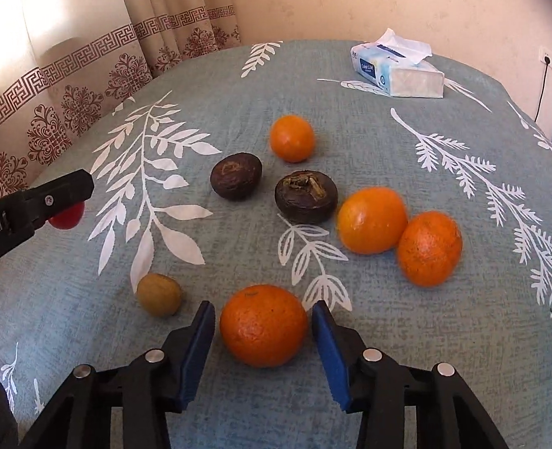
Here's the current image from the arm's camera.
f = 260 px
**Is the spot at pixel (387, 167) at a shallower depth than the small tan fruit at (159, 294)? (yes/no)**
No

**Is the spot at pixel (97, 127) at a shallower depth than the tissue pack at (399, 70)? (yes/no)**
No

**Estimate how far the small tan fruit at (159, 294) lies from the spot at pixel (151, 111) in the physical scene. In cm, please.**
~33.3 cm

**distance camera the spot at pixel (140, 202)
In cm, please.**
~20.2 cm

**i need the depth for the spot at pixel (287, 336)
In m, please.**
~0.095 m

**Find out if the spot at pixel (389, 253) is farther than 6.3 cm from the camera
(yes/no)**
Yes

